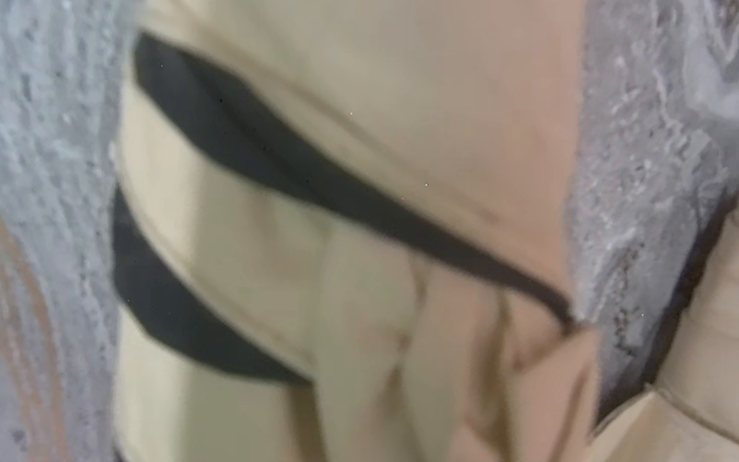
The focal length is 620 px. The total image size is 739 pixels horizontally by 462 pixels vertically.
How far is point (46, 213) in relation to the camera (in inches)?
3.51

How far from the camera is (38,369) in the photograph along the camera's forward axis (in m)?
0.096

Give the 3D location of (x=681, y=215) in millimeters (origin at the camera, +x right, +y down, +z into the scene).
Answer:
(67, -2, 136)

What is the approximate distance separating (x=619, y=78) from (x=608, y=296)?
0.044m

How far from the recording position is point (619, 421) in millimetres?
135

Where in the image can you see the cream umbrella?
(332,359)

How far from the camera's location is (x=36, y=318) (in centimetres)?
9.3

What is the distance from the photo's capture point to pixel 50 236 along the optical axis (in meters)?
0.090

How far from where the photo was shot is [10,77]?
8.3 centimetres

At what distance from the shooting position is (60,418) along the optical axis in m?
0.100

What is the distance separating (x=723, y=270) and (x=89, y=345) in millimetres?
118

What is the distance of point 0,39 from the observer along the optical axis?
8.1 centimetres

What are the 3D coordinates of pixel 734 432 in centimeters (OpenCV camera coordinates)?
(7.2, 3.7, 12.0)
